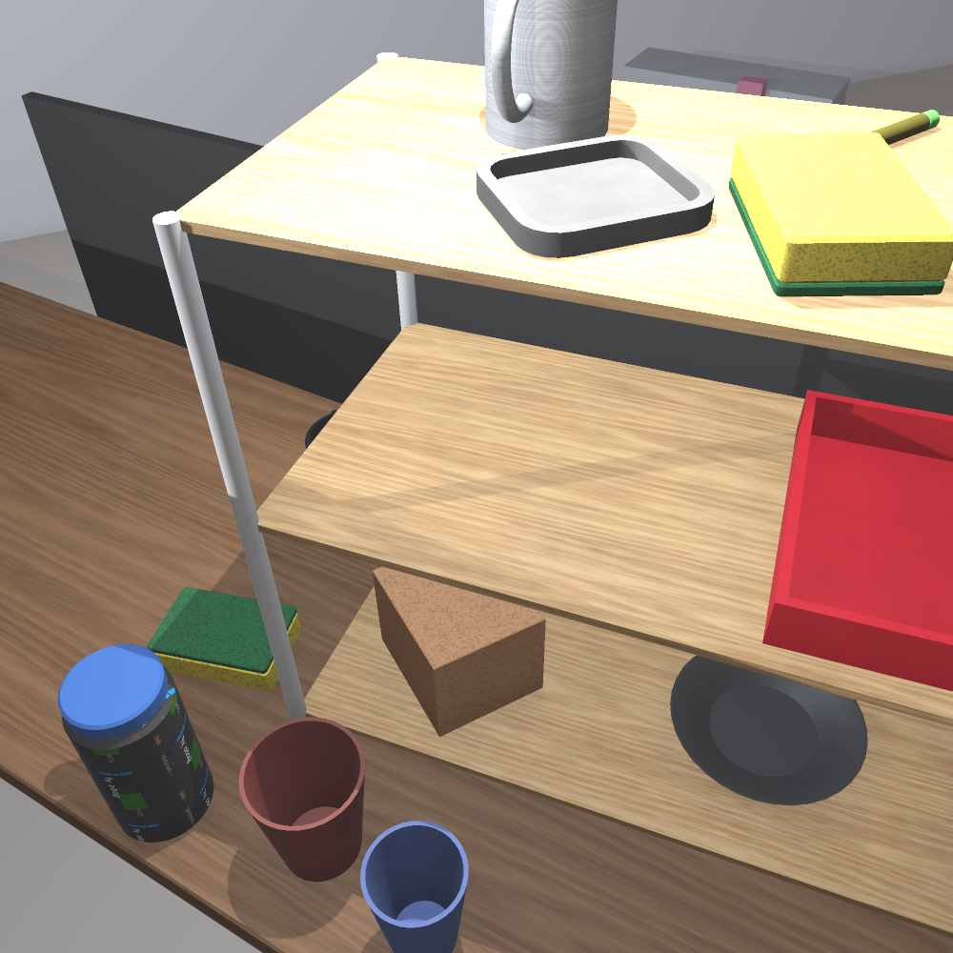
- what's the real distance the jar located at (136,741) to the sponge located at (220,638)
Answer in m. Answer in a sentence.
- The Euclidean distance from the jar located at (136,741) to the sponge located at (220,638) measures 0.187m.
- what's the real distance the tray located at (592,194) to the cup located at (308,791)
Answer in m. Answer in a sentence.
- The Euclidean distance from the tray located at (592,194) to the cup located at (308,791) measures 0.467m.
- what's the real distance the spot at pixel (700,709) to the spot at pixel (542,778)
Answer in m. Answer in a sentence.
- The Euclidean distance from the spot at pixel (700,709) to the spot at pixel (542,778) measures 0.140m.
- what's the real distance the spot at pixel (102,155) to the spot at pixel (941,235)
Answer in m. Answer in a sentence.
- The Euclidean distance from the spot at pixel (102,155) to the spot at pixel (941,235) measures 1.342m.
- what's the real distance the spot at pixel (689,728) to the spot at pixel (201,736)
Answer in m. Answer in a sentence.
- The Euclidean distance from the spot at pixel (689,728) to the spot at pixel (201,736) measures 0.388m.
